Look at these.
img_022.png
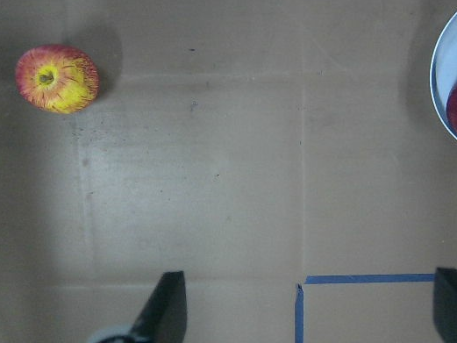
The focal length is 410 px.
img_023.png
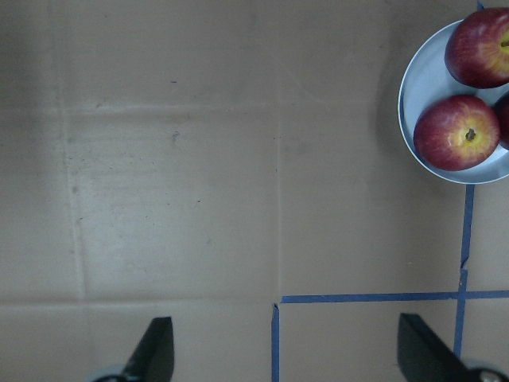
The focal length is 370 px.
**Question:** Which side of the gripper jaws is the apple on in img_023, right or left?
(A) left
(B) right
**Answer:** (B)

